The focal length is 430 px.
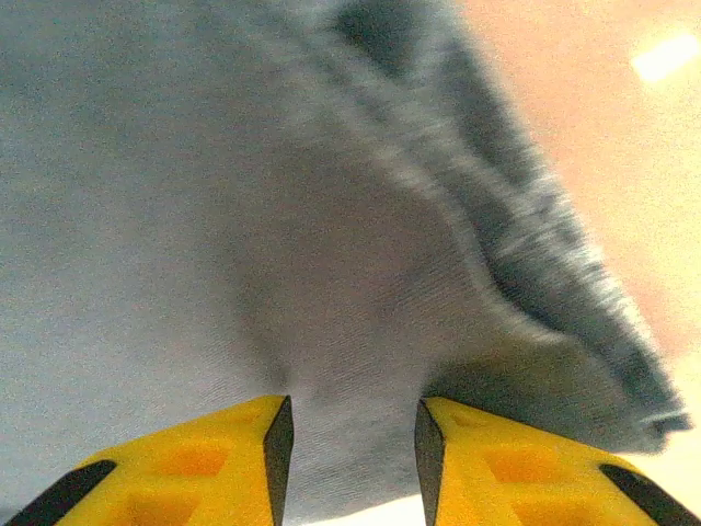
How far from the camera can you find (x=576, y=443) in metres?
0.07

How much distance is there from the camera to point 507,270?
6.8 centimetres

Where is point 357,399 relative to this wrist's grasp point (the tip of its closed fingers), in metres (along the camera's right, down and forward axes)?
(0.001, -0.002, 0.006)

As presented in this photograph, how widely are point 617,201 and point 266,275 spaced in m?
0.06

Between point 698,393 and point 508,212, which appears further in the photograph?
point 698,393

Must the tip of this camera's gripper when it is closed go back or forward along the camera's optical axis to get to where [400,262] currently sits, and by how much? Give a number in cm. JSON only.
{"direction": "back", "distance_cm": 2.2}

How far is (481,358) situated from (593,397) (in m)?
0.02

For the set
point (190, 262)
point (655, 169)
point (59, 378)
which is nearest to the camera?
point (655, 169)

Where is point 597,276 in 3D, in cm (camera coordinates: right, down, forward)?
(4.0, 0.2, 6.8)

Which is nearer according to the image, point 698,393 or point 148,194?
point 148,194

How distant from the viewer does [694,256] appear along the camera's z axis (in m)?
0.07

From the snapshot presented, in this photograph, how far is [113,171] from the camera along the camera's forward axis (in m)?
0.07

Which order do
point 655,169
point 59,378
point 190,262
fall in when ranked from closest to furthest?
point 655,169, point 190,262, point 59,378

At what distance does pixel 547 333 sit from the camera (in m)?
0.07

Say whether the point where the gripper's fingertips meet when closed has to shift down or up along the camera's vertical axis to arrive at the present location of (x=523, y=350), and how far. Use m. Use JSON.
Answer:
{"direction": "up", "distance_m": 0.018}

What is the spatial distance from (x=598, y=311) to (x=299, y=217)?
0.168ft

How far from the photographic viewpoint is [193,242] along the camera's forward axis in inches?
2.93

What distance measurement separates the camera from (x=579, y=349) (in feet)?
0.24

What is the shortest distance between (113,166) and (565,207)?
68mm

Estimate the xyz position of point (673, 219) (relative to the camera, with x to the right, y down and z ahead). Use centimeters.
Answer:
(4.8, -0.6, 6.2)

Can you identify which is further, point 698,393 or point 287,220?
point 698,393

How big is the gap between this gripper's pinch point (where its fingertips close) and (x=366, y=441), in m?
0.02

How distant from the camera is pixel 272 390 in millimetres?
104

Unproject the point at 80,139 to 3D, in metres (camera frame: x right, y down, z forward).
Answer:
(-0.040, -0.018, 0.063)

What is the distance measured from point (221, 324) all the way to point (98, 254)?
0.03 m

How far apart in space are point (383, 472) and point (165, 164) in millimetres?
100

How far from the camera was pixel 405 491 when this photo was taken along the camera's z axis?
0.13m
